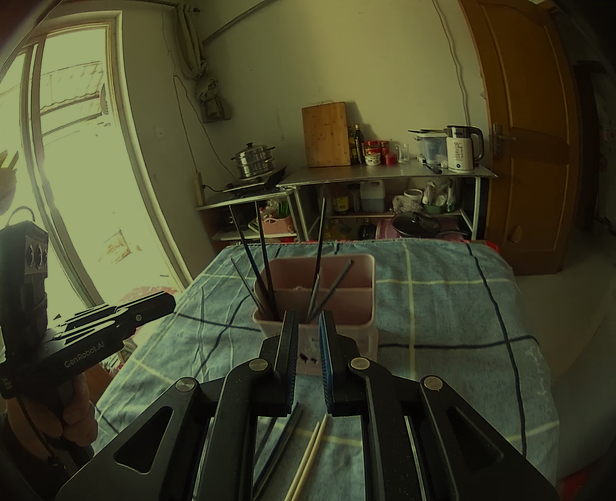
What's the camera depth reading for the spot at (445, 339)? 30cm
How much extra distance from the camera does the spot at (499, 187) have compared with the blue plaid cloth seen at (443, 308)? 61cm
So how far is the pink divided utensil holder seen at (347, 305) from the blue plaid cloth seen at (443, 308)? 20cm
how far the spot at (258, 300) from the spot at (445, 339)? 28cm
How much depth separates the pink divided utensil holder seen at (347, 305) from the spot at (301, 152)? 131cm
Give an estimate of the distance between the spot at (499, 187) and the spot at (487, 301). 110cm
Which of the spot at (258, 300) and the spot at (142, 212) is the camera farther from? the spot at (142, 212)
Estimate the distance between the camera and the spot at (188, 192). 143cm
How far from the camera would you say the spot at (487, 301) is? 33cm
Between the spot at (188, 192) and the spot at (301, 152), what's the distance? 85cm
